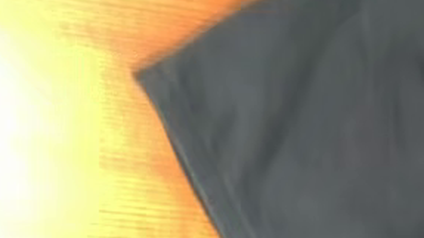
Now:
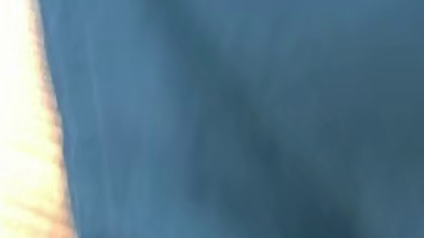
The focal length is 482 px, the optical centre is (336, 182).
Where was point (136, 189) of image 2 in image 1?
out of view
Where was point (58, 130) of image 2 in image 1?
out of view
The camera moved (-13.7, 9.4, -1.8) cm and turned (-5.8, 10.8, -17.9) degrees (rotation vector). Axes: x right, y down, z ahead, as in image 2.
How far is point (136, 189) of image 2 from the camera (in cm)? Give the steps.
In image 1: out of view, so can't triangulate
Depth ~ 19.1 cm
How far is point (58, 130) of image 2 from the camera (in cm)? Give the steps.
In image 1: out of view, so can't triangulate
Depth ~ 17.5 cm
